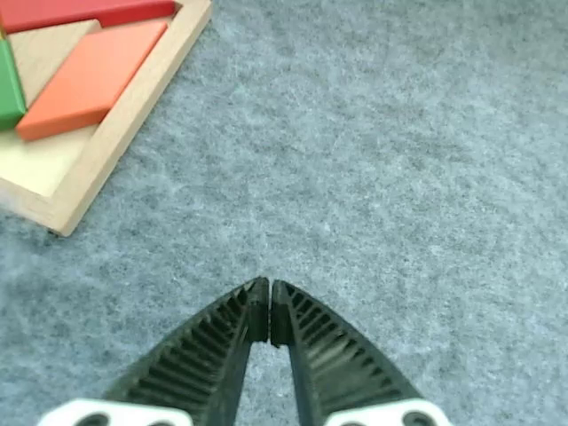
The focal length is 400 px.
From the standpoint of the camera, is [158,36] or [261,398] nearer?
[261,398]

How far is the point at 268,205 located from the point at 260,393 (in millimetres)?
70

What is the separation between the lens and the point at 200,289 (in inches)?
5.86

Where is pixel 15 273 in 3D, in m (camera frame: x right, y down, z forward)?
(-0.097, 0.021, 0.139)

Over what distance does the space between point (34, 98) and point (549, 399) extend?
9.23 inches

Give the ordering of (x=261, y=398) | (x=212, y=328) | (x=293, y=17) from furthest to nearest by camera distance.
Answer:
1. (x=293, y=17)
2. (x=261, y=398)
3. (x=212, y=328)

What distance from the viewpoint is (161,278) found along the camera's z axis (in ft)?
0.485

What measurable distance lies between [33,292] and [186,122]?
3.34 inches

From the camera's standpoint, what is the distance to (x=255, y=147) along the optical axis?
0.171 metres

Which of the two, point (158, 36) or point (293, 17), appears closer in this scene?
point (158, 36)

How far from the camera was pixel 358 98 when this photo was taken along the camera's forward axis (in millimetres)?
189

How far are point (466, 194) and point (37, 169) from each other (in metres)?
0.177

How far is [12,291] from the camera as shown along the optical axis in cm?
13.7

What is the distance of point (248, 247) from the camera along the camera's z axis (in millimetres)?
157

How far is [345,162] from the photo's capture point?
17.7 cm

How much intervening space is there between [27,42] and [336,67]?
13.2 centimetres

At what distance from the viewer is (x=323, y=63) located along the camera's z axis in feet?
0.629

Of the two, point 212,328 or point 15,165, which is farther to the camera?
point 15,165

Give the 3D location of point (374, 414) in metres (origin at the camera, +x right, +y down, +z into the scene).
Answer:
(0.015, 0.037, 0.074)

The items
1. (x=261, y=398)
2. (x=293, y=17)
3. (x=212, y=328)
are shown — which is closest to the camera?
(x=212, y=328)

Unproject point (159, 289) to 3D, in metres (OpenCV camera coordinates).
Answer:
(-0.049, 0.028, 0.146)

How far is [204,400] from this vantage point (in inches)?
3.15

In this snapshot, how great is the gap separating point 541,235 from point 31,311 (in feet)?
0.685
